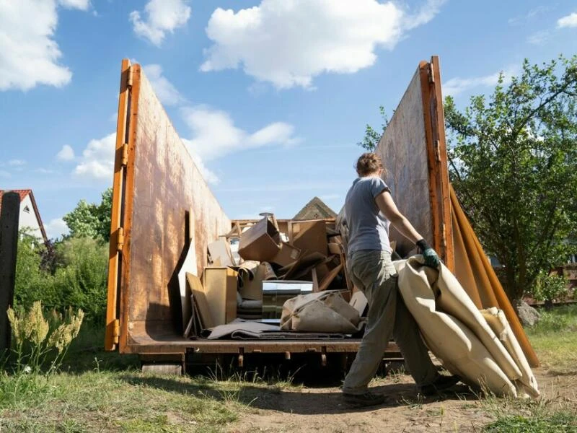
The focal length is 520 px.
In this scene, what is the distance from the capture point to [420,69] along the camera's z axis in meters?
4.84

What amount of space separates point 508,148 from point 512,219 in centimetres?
130

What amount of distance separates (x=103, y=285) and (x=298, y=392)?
8451 millimetres

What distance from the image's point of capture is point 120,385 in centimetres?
379

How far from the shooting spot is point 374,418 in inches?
126

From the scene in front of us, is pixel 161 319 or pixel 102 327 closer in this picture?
pixel 161 319

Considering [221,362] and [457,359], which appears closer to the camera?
[457,359]

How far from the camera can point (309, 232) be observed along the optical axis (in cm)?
771

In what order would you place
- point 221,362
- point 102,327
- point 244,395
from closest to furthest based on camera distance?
point 244,395
point 221,362
point 102,327

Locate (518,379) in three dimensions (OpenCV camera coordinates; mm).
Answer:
(1512, 1067, 3436)

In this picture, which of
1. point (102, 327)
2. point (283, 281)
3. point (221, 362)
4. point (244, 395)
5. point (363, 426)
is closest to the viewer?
point (363, 426)

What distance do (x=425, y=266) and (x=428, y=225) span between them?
4.10 feet

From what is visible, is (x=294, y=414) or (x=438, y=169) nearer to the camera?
(x=294, y=414)

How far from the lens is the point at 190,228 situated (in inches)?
246

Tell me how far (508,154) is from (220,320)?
21.4 ft

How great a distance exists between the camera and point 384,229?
3.87 meters

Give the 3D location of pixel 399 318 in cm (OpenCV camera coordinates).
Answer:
(79, 73, 375)

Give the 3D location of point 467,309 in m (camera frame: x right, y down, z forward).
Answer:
(1.18, 0.61, 3.47)

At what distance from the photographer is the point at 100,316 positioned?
10.3 meters

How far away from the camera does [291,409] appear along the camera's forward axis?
3572 mm

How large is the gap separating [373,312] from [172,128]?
10.7 ft

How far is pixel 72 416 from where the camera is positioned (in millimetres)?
2832

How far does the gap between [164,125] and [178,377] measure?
2503 mm
